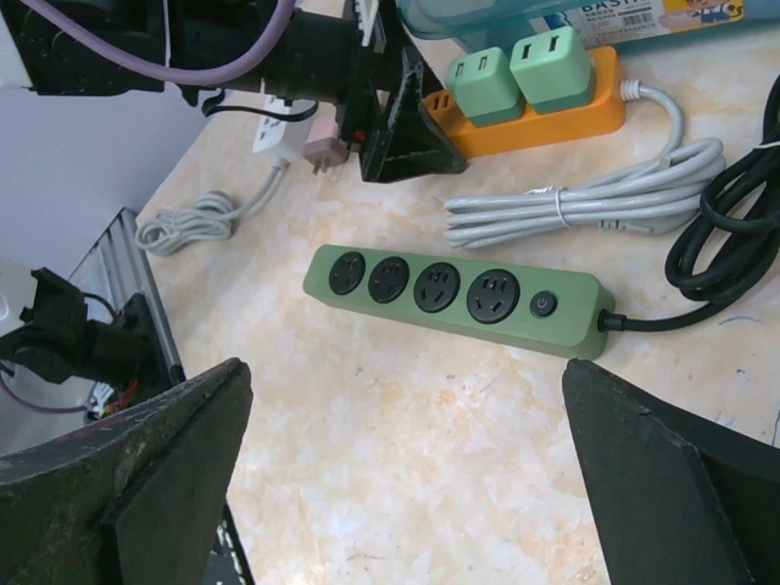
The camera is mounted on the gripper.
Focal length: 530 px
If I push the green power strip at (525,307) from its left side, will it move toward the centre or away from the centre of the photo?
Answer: away from the centre
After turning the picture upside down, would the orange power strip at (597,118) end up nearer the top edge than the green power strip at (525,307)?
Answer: no
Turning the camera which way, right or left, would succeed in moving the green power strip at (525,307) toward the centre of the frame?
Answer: right
